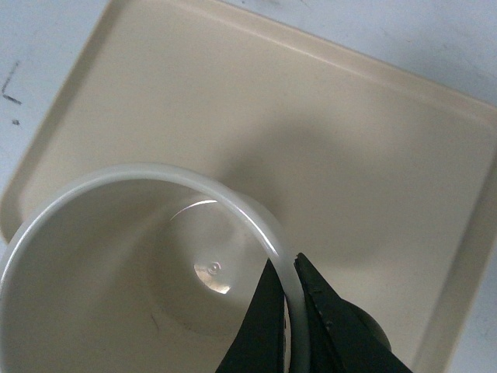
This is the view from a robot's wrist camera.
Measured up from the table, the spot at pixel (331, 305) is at 5.3 inches.
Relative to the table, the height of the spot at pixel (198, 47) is 0.0 inches.
